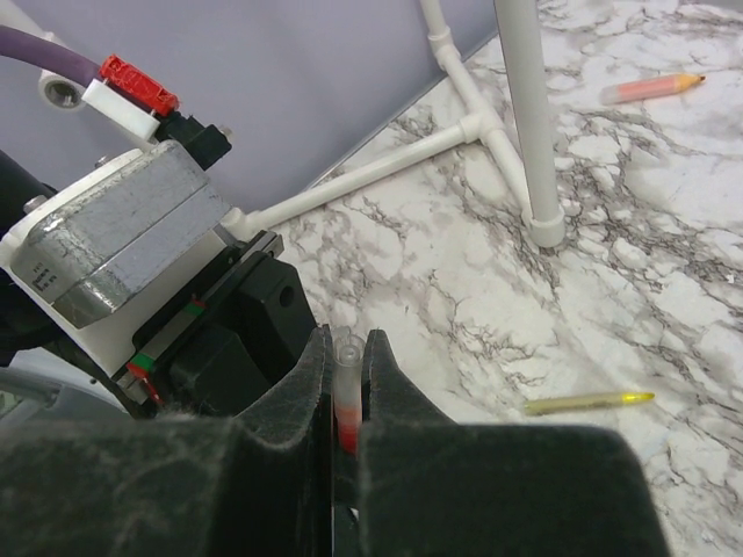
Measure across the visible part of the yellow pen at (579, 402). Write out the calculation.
Real size ≈ 10.5 cm
Opposite edges: (524, 408), (654, 395)
Apparent size = √((654 - 524)² + (408 - 395)²) = 131 px
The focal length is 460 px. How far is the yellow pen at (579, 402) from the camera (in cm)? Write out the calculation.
Depth = focal length × real size / apparent size = 460 × 10.5 / 131 = 36.9 cm
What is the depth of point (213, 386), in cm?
13.9
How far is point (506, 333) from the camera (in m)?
0.45
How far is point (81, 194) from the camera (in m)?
0.10
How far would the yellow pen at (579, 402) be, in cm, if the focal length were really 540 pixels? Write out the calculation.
Depth = focal length × real size / apparent size = 540 × 10.5 / 131 = 43.3 cm
